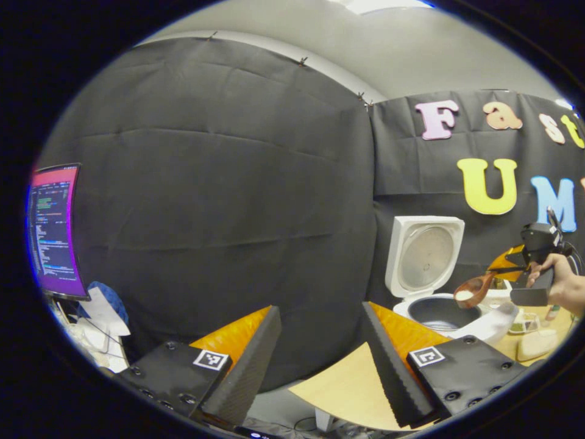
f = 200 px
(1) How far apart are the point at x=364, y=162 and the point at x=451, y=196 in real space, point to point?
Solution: From the point at x=364, y=162 to the point at x=451, y=196 it is 61.6 cm.
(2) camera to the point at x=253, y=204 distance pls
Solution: Along the camera's viewing axis, the point at x=253, y=204 is 70.1 cm out.
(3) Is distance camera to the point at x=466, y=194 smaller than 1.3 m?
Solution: yes
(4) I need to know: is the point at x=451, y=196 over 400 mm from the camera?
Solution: yes
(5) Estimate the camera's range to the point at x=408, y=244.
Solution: The z-distance from the camera to the point at x=408, y=244 is 45.5 cm.
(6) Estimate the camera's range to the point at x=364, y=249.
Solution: The z-distance from the camera to the point at x=364, y=249 is 109.8 cm.
